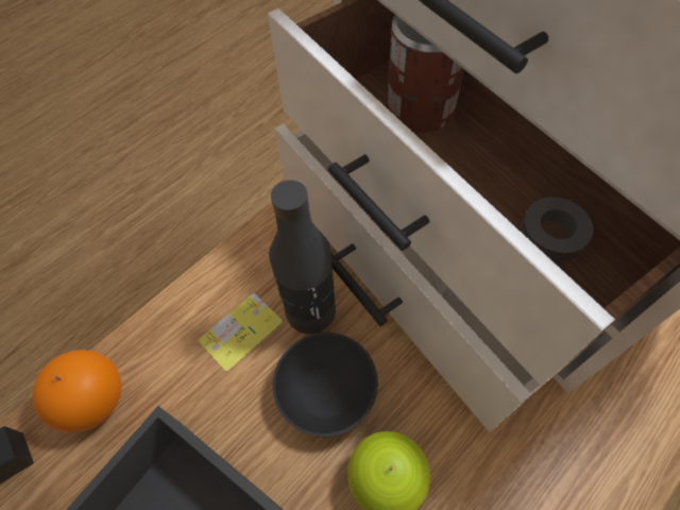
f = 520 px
Prompt: Let me know the depth of the bottle located at (301, 261). I need it in centimeters. Roughly is fine. Don't use digits.
Response: Forty-seven centimetres

Prompt: Let me know the depth of the card located at (240, 332). I need it in centimeters. Roughly is fine. Don't use digits.
Response: Sixty-one centimetres

Prompt: Let me know the depth of the surface at (134, 445). I need it in centimeters. Roughly is fine. Don't use digits.
Response: Forty-eight centimetres

Prompt: Let me know the depth of the can located at (421, 81). I need it in centimeters. Roughly is fine. Don't use digits.
Response: Forty-nine centimetres

